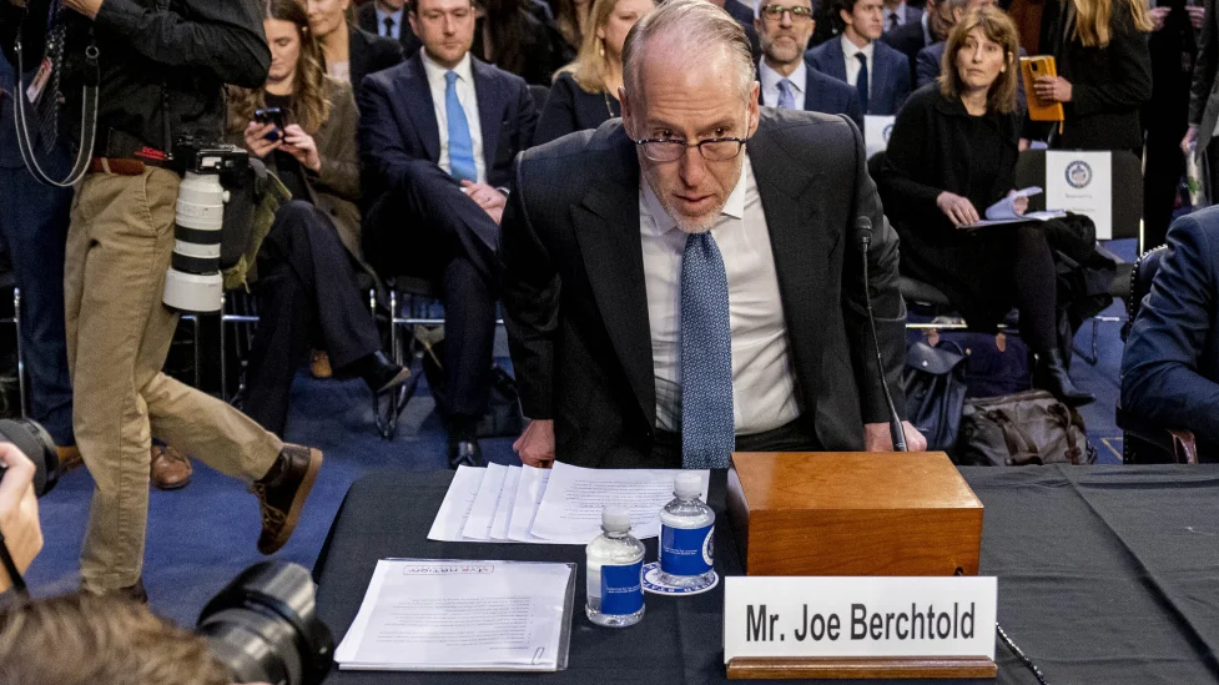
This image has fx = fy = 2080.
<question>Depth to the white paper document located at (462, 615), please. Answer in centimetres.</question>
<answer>The white paper document located at (462, 615) sits about 224.3 centimetres away.</answer>
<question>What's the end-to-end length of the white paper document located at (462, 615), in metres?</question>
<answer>About 0.243 metres.</answer>
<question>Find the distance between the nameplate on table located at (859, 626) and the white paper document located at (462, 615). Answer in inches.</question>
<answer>Somewhere around 17.1 inches.</answer>
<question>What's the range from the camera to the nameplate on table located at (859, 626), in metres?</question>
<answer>2.141 metres from the camera.</answer>
